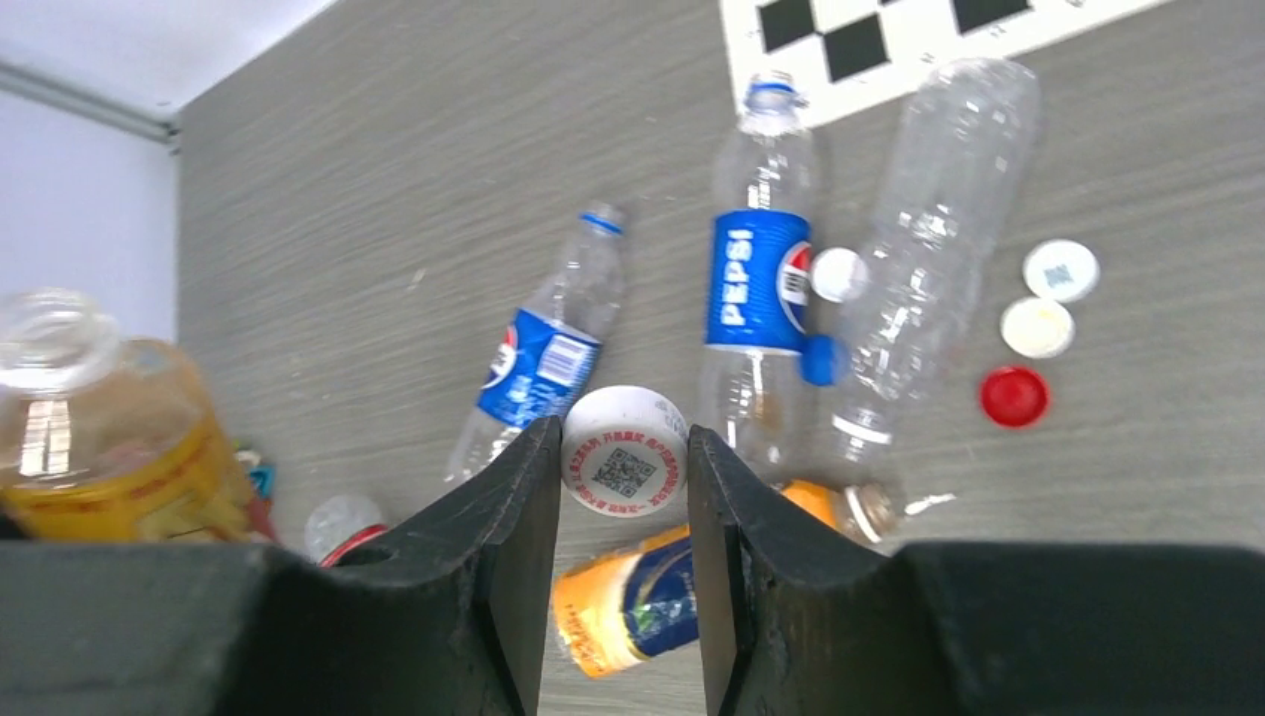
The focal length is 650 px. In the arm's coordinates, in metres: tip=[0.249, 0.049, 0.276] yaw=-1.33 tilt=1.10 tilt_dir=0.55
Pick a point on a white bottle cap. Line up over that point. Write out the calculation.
White bottle cap: pixel (625, 436)
Spot straight below the gripper: (622, 432)
Gap right in the picture ≈ 0.007 m
Gap up in the picture ≈ -0.001 m
Picture right, in the arm's axes = (cos(yaw), sin(yaw)) = (cos(-1.33), sin(-1.33)) = (0.238, -0.971)
Picture up, in the arm's axes = (-sin(yaw), cos(yaw)) = (0.971, 0.238)
Move = gap right × picture right + gap up × picture up = 0.007 × (0.238, -0.971) + (-0.001) × (0.971, 0.238) = (0.001, -0.007) m
Target = tip + move = (0.249, 0.049) + (0.001, -0.007) = (0.250, 0.042) m
Length of the move = √(0.001² + (-0.007)²) = 0.007 m
Lined up to begin with (within 0.02 m)? 0.007 < 0.02, so yes
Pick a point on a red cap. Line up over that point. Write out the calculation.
Red cap: pixel (1012, 388)
Spot straight below the gripper: (622, 432)
Gap right in the picture ≈ 0.078 m
Gap up in the picture ≈ 0.028 m
Picture right, in the arm's axes = (cos(yaw), sin(yaw)) = (cos(-1.33), sin(-1.33)) = (0.238, -0.971)
Picture up, in the arm's axes = (-sin(yaw), cos(yaw)) = (0.971, 0.238)
Move = gap right × picture right + gap up × picture up = 0.078 × (0.238, -0.971) + 0.028 × (0.971, 0.238) = (0.046, -0.069) m
Target = tip + move = (0.249, 0.049) + (0.046, -0.069) = (0.295, -0.020) m
Length of the move = √(0.046² + (-0.069)²) = 0.083 m
Lined up to begin with (within 0.02 m)? 0.083 ≥ 0.02, so no
